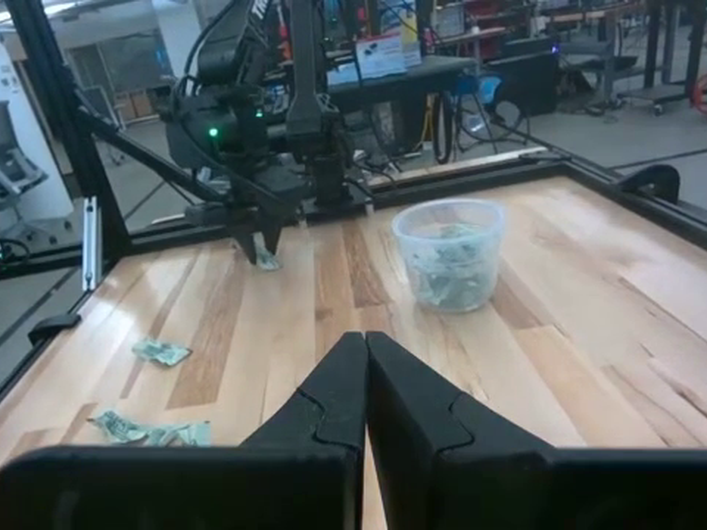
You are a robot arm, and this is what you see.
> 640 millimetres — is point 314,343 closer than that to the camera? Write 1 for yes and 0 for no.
1
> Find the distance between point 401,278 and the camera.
about 554 millimetres
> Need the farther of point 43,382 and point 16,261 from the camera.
point 16,261
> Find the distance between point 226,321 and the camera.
about 526 millimetres
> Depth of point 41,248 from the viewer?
about 810 millimetres
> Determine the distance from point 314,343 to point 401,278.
about 142 millimetres
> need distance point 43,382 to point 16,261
about 411 millimetres
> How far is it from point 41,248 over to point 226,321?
about 511 millimetres
